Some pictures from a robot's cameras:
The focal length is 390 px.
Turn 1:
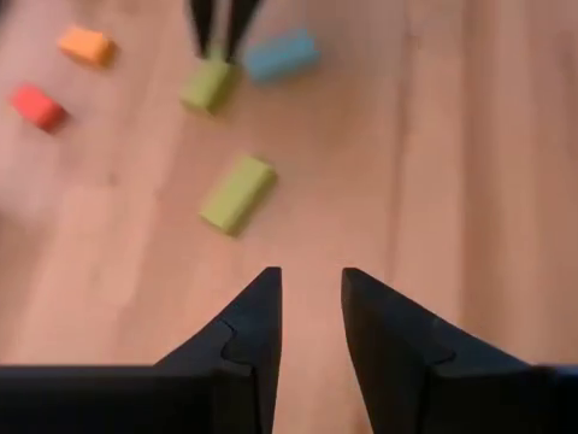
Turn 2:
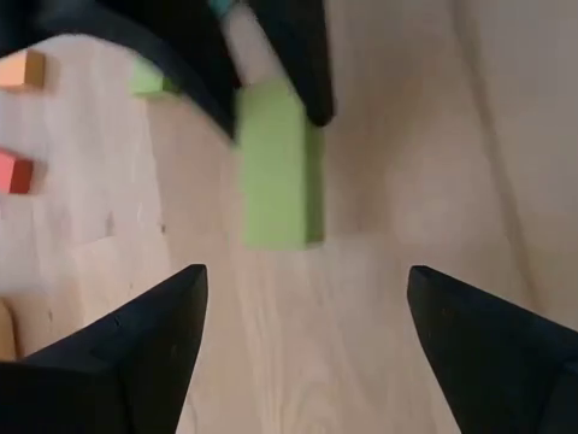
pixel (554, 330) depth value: 7.0 centimeters
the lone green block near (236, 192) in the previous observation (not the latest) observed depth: 30.2 centimeters
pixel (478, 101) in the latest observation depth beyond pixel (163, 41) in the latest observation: 3.6 centimeters
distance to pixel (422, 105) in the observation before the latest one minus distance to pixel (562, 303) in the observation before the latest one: 6.9 centimeters
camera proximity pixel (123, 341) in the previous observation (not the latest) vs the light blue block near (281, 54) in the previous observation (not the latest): pixel (123, 341) in the previous observation (not the latest)
